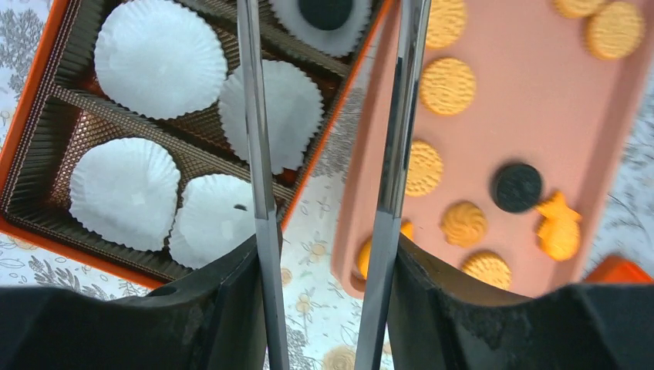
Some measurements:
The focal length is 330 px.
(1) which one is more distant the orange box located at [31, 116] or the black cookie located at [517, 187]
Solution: black cookie
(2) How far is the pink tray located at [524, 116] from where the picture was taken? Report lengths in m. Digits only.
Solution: 0.301
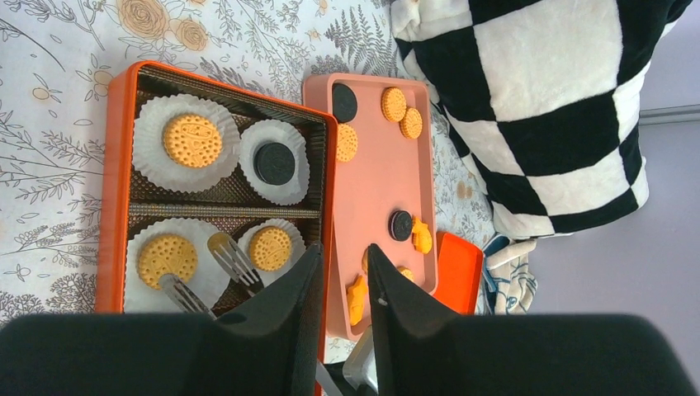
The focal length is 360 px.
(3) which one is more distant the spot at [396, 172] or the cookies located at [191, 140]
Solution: spot at [396, 172]
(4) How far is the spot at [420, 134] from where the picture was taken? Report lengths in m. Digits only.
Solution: 0.571
